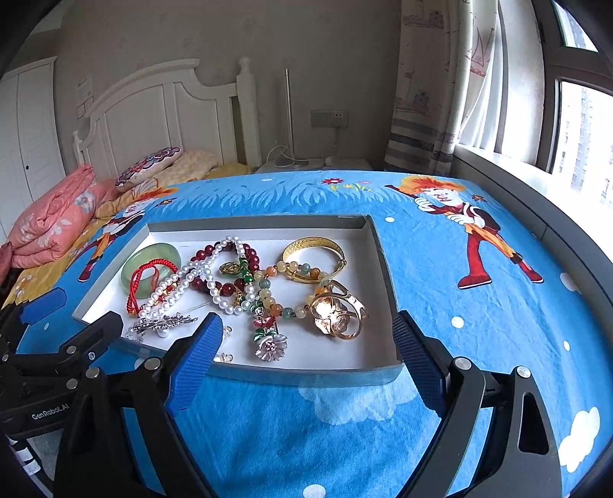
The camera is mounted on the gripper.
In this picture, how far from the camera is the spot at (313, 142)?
105.7cm.
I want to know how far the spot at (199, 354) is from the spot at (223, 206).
31.2cm.
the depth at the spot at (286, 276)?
21.9cm.
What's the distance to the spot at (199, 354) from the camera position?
8.3cm.
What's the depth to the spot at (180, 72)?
80.4cm.
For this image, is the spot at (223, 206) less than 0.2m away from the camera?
Nope.
